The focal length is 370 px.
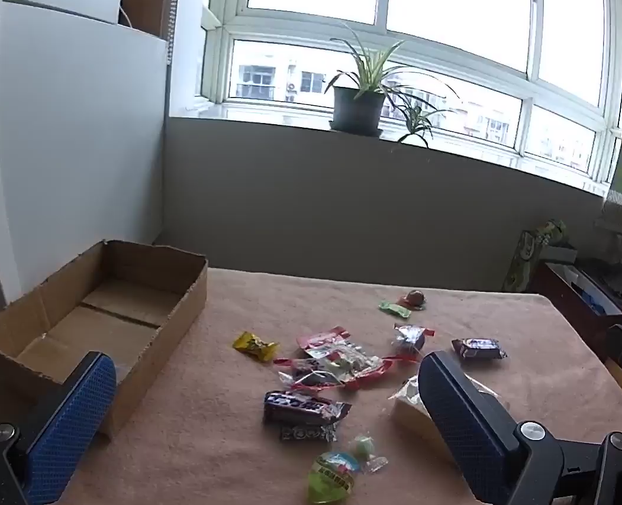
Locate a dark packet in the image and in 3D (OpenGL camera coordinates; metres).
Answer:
(479,348), at (0.220, -0.122, -0.426)

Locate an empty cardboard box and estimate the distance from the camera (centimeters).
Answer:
[96,322], 37.2 centimeters

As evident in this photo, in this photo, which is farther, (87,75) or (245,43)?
(245,43)

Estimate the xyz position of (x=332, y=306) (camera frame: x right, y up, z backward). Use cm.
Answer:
(3.0, -7.4, -50.0)

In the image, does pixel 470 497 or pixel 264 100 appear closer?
pixel 470 497

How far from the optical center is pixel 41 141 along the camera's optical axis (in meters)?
0.334

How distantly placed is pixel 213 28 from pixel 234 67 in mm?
216

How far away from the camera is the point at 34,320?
0.311 m

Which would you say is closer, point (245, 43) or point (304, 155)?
point (304, 155)

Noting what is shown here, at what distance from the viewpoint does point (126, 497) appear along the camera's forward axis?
0.665 ft

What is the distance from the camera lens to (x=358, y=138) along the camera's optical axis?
34.80 inches

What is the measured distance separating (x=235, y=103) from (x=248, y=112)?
9.8 cm

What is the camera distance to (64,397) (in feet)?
0.235

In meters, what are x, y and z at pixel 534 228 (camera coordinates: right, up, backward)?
(0.734, 0.075, -1.034)

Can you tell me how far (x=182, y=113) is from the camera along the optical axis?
34.34 inches

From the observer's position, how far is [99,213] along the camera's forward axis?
53.7 centimetres

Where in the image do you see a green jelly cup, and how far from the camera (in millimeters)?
(331, 474), 247 millimeters

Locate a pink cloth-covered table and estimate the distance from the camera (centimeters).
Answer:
[214, 476], 24.1 centimeters

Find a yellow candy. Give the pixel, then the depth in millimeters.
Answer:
(254, 345), 393 millimeters

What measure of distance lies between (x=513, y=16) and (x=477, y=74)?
457 millimetres

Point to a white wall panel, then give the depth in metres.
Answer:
(78,139), 0.428 metres

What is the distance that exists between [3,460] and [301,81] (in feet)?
5.437

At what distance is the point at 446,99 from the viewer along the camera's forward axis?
1.565m
